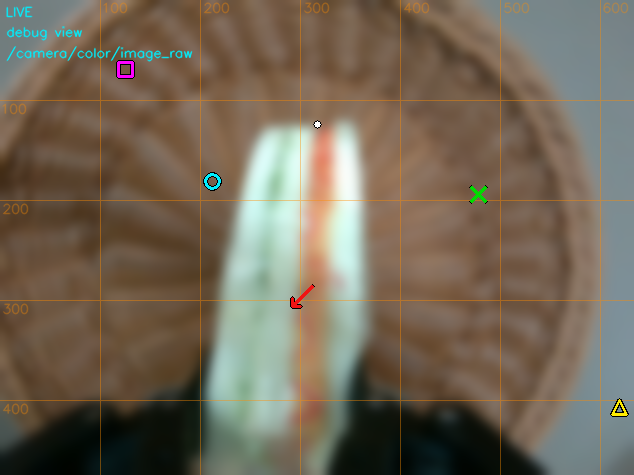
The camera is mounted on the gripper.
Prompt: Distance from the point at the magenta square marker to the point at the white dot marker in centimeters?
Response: 9.6

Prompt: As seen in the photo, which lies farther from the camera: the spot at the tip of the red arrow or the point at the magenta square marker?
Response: point at the magenta square marker

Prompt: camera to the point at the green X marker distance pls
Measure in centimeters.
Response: 21.1

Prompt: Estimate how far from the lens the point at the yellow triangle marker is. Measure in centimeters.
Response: 24.9

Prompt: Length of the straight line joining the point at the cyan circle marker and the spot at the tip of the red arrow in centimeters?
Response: 11.2

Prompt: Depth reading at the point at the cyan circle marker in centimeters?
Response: 22.0

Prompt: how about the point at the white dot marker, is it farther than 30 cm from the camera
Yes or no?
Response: no

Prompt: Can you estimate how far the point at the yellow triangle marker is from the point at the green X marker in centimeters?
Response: 17.1

